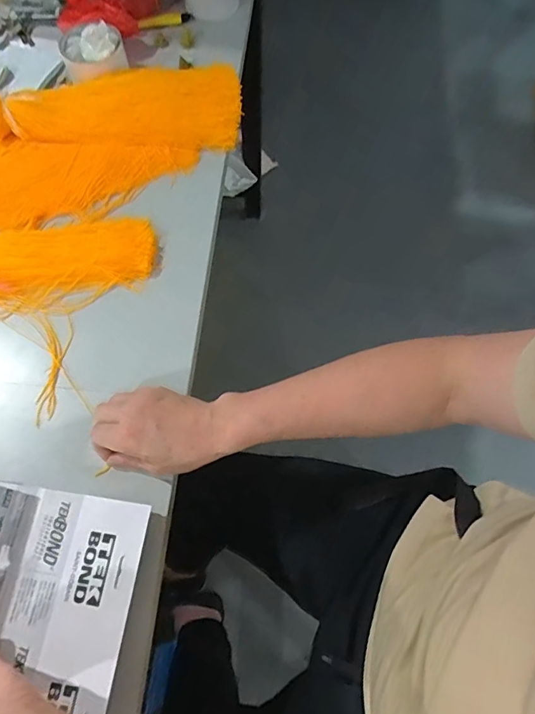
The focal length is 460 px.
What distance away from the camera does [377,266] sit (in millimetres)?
1380

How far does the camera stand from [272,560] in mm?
573

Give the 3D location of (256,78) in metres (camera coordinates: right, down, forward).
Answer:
(-0.028, -0.667, 1.119)

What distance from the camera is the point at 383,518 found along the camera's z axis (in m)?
0.498

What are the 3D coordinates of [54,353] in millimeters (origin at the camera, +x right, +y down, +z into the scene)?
(-234, -4, 501)

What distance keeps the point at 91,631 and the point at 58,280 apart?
36.5 cm

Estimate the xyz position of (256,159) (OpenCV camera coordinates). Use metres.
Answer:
(-0.032, -0.536, 1.266)

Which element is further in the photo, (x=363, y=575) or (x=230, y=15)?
(x=230, y=15)

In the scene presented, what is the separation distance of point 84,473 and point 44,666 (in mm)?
163

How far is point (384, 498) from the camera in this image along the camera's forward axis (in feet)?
1.645

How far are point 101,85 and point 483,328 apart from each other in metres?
1.395

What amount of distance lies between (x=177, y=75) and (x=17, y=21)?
0.309 m

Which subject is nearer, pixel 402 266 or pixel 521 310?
pixel 402 266

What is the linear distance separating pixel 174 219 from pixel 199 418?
0.270m

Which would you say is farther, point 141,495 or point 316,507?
point 316,507

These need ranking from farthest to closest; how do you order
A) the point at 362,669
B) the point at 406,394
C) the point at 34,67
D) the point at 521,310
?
the point at 521,310
the point at 34,67
the point at 362,669
the point at 406,394

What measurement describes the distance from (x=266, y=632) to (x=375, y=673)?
74.5 cm

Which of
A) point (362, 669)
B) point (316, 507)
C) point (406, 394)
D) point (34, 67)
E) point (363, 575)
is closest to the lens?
point (406, 394)

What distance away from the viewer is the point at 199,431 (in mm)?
415

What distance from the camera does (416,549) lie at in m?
0.438

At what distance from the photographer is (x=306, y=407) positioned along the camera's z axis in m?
0.403

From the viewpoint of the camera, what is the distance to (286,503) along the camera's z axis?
0.582 metres

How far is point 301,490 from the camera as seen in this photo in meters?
0.578
